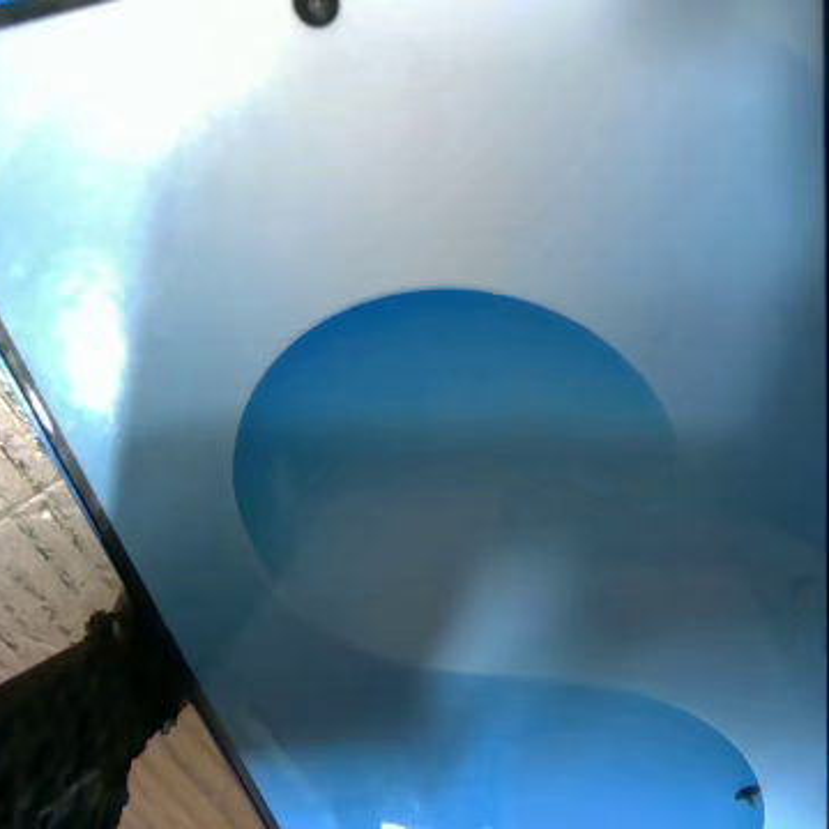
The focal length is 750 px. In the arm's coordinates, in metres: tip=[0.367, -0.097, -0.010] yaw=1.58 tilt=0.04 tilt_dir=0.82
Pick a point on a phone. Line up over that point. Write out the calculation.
Phone: pixel (397, 254)
Going straight down, the gripper lands at: (492, 680)
Gap right in the picture ≈ -0.008 m
Gap up in the picture ≈ 0.056 m
Picture right, in the arm's axes = (cos(yaw), sin(yaw)) = (cos(1.58), sin(1.58)) = (-0.009, 1.000)
Picture up, in the arm's axes = (-sin(yaw), cos(yaw)) = (-1.000, -0.009)
Move = gap right × picture right + gap up × picture up = -0.008 × (-0.009, 1.000) + 0.056 × (-1.000, -0.009) = (-0.056, -0.009) m
Target = tip + move = (0.367, -0.097) + (-0.056, -0.009) = (0.311, -0.106) m
Length of the move = √((-0.056)² + (-0.009)²) = 0.057 m
Lined up before moving (within 0.02 m)? 0.057 ≥ 0.02, so no
